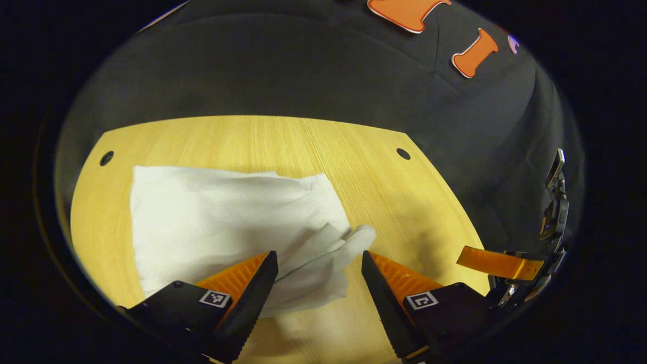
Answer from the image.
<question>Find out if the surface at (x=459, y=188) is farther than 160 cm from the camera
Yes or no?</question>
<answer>no</answer>
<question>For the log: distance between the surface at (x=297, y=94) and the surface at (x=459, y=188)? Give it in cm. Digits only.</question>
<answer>95.4</answer>
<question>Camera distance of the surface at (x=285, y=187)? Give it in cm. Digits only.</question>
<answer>23.2</answer>
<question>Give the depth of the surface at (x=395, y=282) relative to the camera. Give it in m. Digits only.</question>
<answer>0.095</answer>
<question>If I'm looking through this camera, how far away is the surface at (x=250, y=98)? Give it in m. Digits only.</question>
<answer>0.302</answer>
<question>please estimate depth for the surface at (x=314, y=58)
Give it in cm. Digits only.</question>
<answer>25.6</answer>
